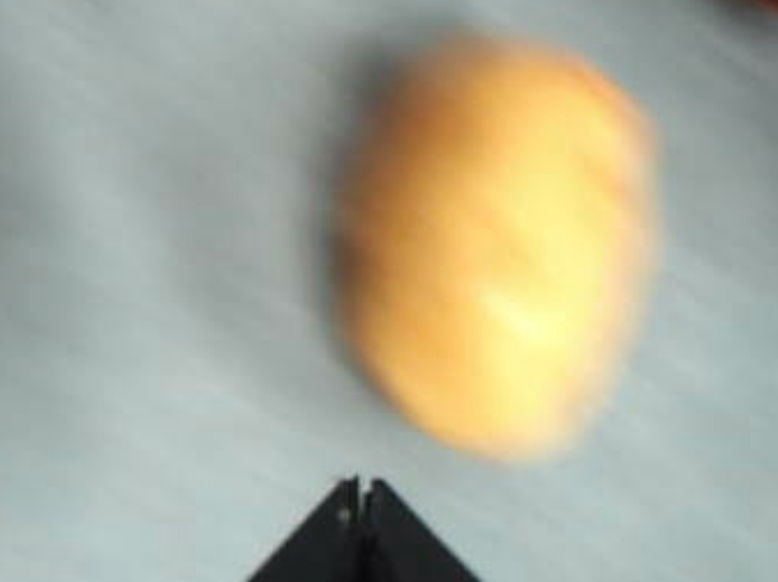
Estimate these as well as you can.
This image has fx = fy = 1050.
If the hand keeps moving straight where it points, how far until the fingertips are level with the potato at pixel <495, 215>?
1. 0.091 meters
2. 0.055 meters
1. 0.091 meters
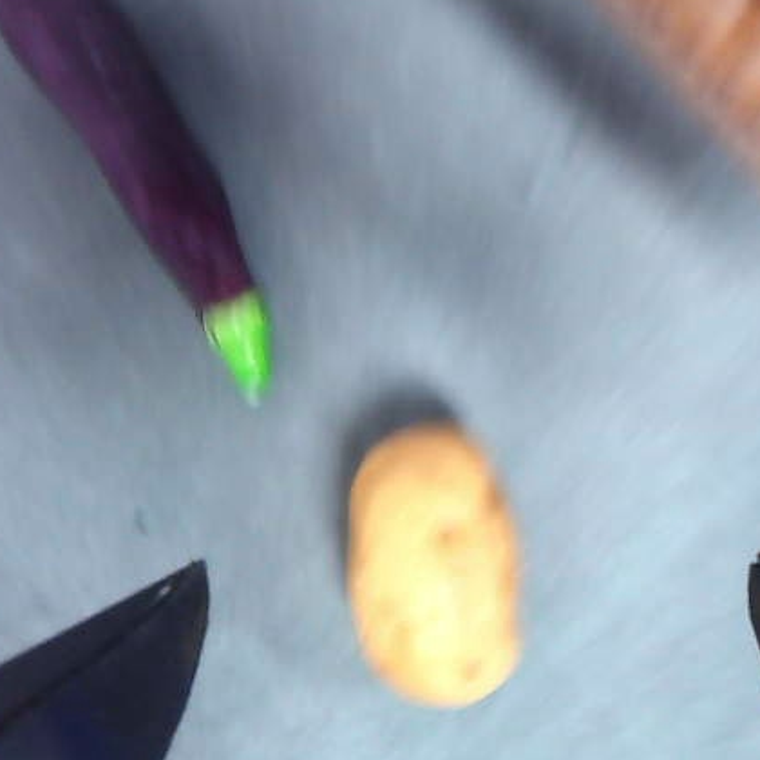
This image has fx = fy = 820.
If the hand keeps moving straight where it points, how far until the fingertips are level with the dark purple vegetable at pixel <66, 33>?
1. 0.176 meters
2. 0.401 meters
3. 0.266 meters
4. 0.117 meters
1. 0.176 meters
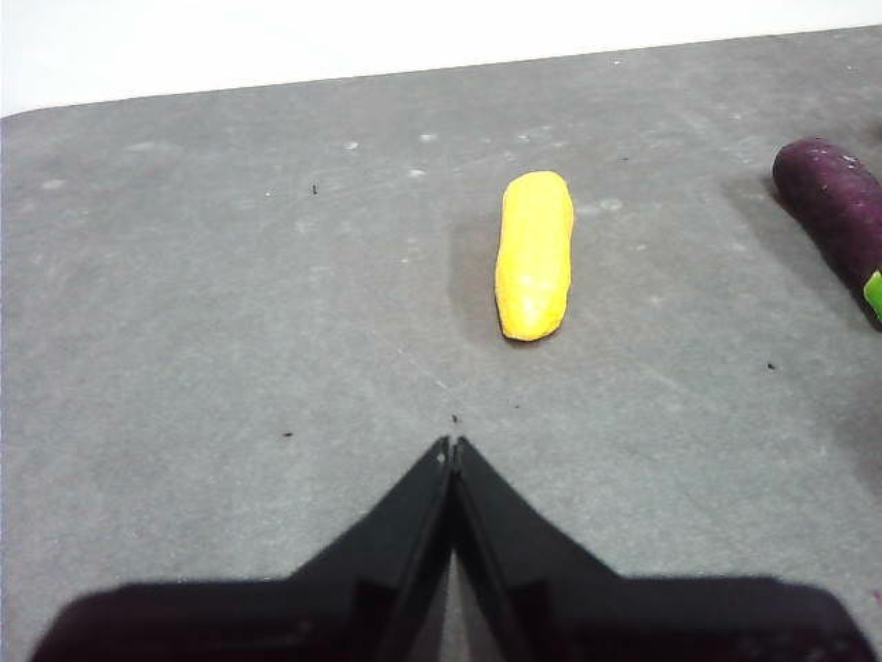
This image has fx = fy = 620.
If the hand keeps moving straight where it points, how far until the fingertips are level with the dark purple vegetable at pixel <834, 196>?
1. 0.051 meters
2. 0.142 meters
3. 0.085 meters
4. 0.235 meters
4. 0.235 meters
